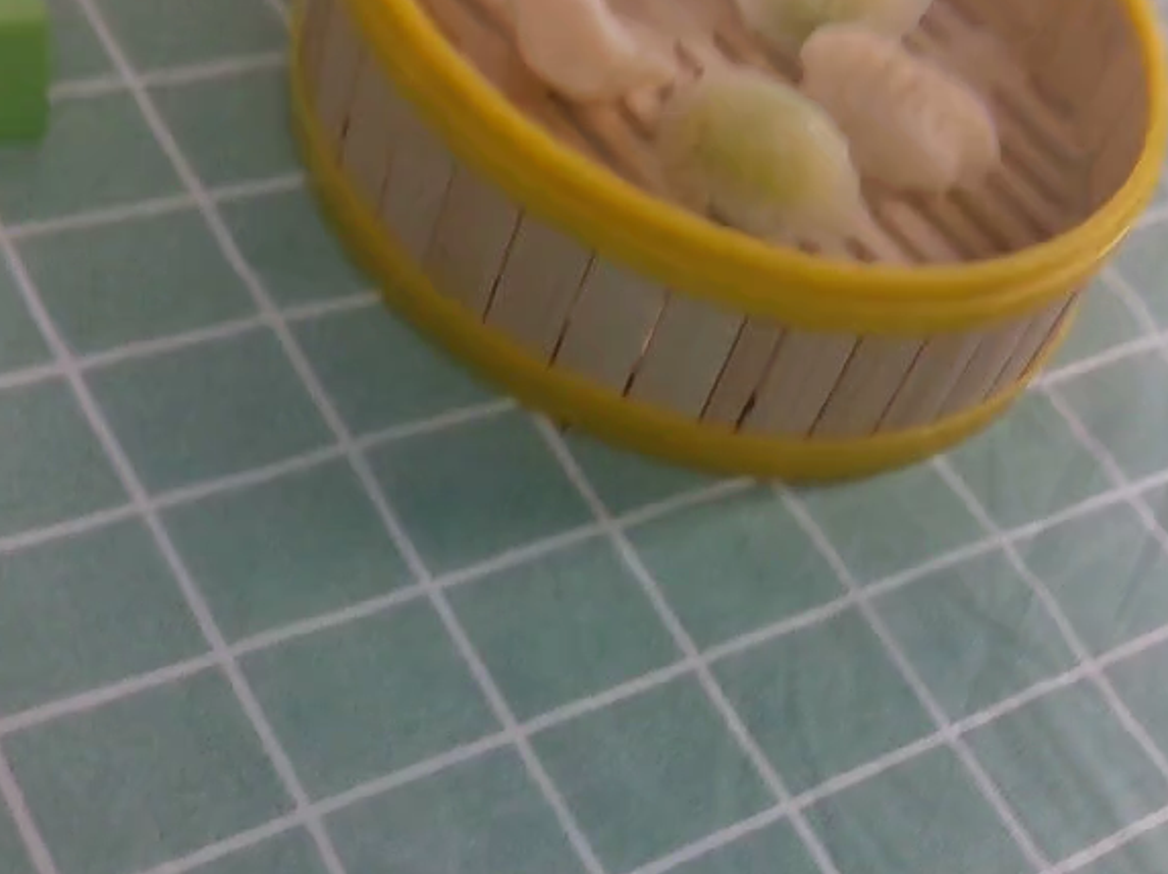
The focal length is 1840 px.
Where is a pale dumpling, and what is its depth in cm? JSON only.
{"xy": [914, 119], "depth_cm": 47.2}
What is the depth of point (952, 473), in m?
0.473
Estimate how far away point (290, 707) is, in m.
0.376
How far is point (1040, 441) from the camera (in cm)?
49.0
